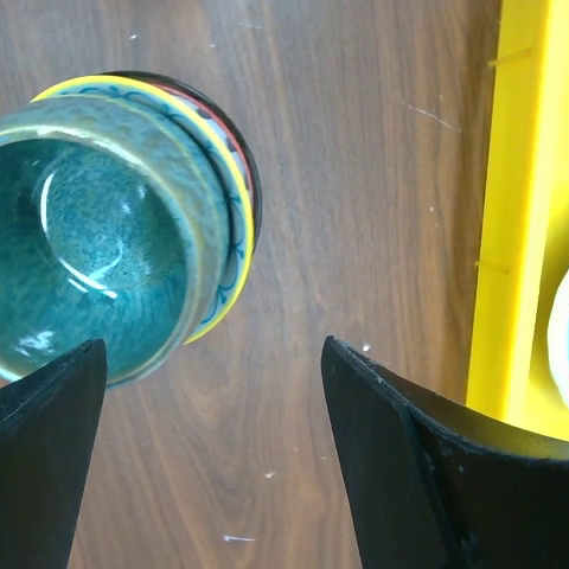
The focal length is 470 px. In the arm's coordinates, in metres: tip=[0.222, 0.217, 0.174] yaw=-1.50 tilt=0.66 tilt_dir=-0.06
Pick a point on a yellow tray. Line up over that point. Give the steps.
Yellow tray: pixel (535, 200)
Where the gripper would land: (201, 307)
Offset right in the image ≈ 0.185 m
Offset up in the image ≈ 0.043 m
Image right, in the arm's axes = (cos(yaw), sin(yaw)) = (cos(-1.50), sin(-1.50)) = (0.071, -0.997)
Image up, in the arm's axes = (-sin(yaw), cos(yaw)) = (0.997, 0.071)
Move = offset right × image right + offset up × image up = 0.185 × (0.071, -0.997) + 0.043 × (0.997, 0.071) = (0.056, -0.181) m
Goal = tip + move = (0.222, 0.217) + (0.056, -0.181) = (0.278, 0.036) m
Length of the move = √(0.056² + (-0.181)²) = 0.189 m
Lined up already (within 0.02 m)? 0.189 ≥ 0.02, so no
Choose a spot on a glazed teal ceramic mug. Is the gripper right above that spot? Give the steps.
Glazed teal ceramic mug: pixel (74, 228)
Where the gripper would land: (201, 307)
Offset right in the image ≈ -0.058 m
Offset up in the image ≈ 0.031 m
Image right, in the arm's axes = (cos(yaw), sin(yaw)) = (cos(-1.50), sin(-1.50)) = (0.071, -0.997)
Image up, in the arm's axes = (-sin(yaw), cos(yaw)) = (0.997, 0.071)
Move = offset right × image right + offset up × image up = -0.058 × (0.071, -0.997) + 0.031 × (0.997, 0.071) = (0.027, 0.060) m
Goal = tip + move = (0.222, 0.217) + (0.027, 0.060) = (0.249, 0.277) m
Length of the move = √(0.027² + 0.060²) = 0.066 m
Lined up (within 0.02 m)? 0.066 ≥ 0.02, so no
